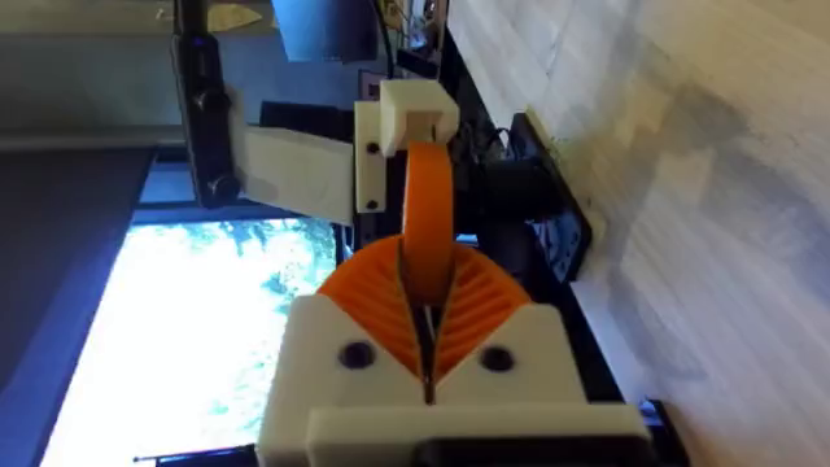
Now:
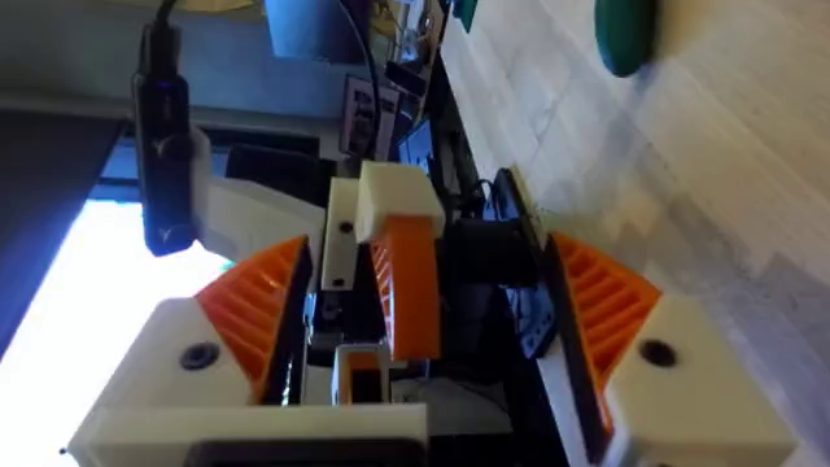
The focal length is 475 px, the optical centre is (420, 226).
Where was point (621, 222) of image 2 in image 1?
[633, 126]
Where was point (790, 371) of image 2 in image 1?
[798, 207]
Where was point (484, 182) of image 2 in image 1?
[501, 131]
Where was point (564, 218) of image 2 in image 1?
[580, 141]
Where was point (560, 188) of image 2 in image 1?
[574, 114]
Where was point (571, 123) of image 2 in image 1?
[577, 49]
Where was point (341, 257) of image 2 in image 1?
[371, 179]
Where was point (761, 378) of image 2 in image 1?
[774, 222]
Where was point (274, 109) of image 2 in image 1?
hidden
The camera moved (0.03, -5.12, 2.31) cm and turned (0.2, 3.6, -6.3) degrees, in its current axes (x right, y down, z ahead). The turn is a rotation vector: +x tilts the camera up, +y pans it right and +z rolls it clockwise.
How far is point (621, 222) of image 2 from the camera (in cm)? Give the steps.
Same point in image 1: (633, 126)
Lens distortion: small
Corrected for the turn = (633, 126) rotated by (-0.2, -3.6, 6.3) degrees = (607, 152)
Shift in y = 152 − 222 = -70 px
Pixels from centre = 152 − 226 = -74 px
Depth = (focal length × move down − pixels from centre × move ahead) / shift = (475 × (-5.12) − (-74) × 2.31) / (-70) = (-2432 − (-170.94)) / (-70) = -2261.06 / (-70) = 32.3 cm
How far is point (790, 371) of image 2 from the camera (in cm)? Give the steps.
Same point in image 1: (798, 207)
Lens distortion: small
Corrected for the turn = (798, 207) rotated by (-0.2, -3.6, 6.3) degrees = (751, 248)
Shift in y = 248 − 371 = -123 px
Pixels from centre = 248 − 226 = 22 px
Depth = (focal length × move down − pixels from centre × move ahead) / shift = (475 × (-5.12) − 22 × 2.31) / (-123) = (-2432 − 50.82) / (-123) = -2482.82 / (-123) = 20.2 cm
